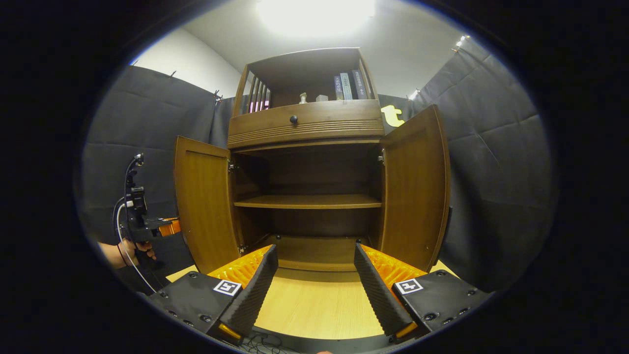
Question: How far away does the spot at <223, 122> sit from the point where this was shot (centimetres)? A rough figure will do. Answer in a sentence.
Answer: The spot at <223, 122> is at a depth of 109 centimetres.

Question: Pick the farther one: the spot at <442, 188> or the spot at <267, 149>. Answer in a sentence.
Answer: Of the spot at <442, 188> and the spot at <267, 149>, the one with the larger depth is the spot at <267, 149>.

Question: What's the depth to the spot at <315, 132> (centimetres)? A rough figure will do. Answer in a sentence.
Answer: The spot at <315, 132> has a depth from the camera of 47 centimetres.

